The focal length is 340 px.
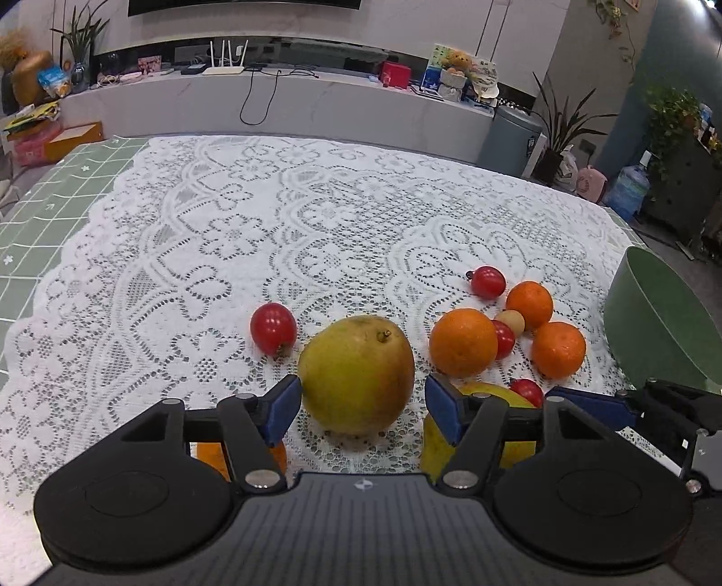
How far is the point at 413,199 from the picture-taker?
40.0 cm

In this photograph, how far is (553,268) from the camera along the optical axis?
1.209ft

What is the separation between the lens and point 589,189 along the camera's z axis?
184.7 cm

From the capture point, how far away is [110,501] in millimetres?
42

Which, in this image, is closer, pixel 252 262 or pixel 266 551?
pixel 266 551

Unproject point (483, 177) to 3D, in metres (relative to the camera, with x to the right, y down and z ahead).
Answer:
(0.202, -0.207, 0.512)

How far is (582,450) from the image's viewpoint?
61 millimetres

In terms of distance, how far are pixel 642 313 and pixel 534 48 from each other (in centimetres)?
207.9

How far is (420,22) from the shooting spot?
1.313 meters

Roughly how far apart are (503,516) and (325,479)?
0.117 feet

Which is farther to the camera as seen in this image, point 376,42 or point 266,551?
point 376,42

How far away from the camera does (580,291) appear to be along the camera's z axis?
0.346m

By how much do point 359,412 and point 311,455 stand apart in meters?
0.049

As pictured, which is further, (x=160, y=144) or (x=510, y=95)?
(x=510, y=95)

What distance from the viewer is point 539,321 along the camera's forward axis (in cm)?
25.9

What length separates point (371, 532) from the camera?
0.153ft

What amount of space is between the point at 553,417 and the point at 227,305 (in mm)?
221

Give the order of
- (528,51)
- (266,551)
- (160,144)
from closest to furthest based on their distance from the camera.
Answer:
(266,551) < (160,144) < (528,51)

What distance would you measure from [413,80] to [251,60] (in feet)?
2.949

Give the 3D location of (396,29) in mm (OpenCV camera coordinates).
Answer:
(179, -1433, 1340)

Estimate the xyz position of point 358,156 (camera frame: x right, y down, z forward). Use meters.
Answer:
(-0.007, -0.211, 0.461)

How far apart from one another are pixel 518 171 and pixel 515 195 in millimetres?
1273

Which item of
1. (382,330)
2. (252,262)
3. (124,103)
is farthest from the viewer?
(124,103)
